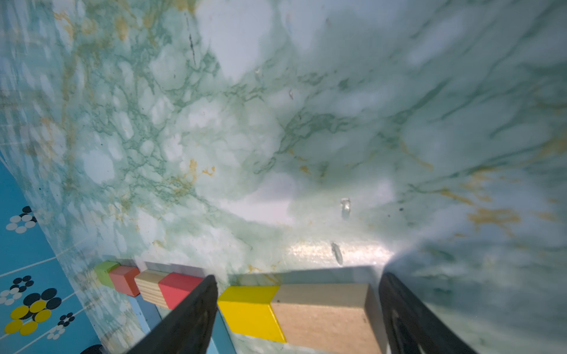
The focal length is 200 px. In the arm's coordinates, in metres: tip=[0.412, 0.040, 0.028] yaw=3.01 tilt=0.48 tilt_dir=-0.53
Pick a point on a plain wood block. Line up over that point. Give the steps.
Plain wood block: pixel (324, 318)
Spot straight below the gripper: (311, 258)
Offset right in the picture ≈ 0.012 m
Offset up in the picture ≈ -0.022 m
Picture right, in the arm's axes = (cos(yaw), sin(yaw)) = (cos(3.01), sin(3.01)) = (-0.991, 0.131)
Picture up, in the arm's axes = (-sin(yaw), cos(yaw)) = (-0.131, -0.991)
Move = offset right · picture right + offset up · picture up = 0.012 · (-0.991, 0.131) + (-0.022) · (-0.131, -0.991) = (-0.009, 0.023) m
New position = tip + move = (0.412, 0.040) + (-0.009, 0.023) = (0.403, 0.063) m
Length of the move = √((-0.009)² + 0.023²) = 0.025 m
Lined up before moving (within 0.02 m)? 0.025 ≥ 0.02, so no
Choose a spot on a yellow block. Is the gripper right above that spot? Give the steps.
Yellow block: pixel (248, 313)
Spot straight below the gripper: (311, 258)
Offset right in the picture ≈ -0.039 m
Offset up in the picture ≈ -0.047 m
Picture right, in the arm's axes = (cos(yaw), sin(yaw)) = (cos(3.01), sin(3.01)) = (-0.991, 0.131)
Picture up, in the arm's axes = (-sin(yaw), cos(yaw)) = (-0.131, -0.991)
Move = offset right · picture right + offset up · picture up = -0.039 · (-0.991, 0.131) + (-0.047) · (-0.131, -0.991) = (0.045, 0.041) m
New position = tip + move = (0.412, 0.040) + (0.045, 0.041) = (0.457, 0.081) m
Length of the move = √(0.045² + 0.041²) = 0.061 m
Lined up (within 0.02 m)? 0.061 ≥ 0.02, so no
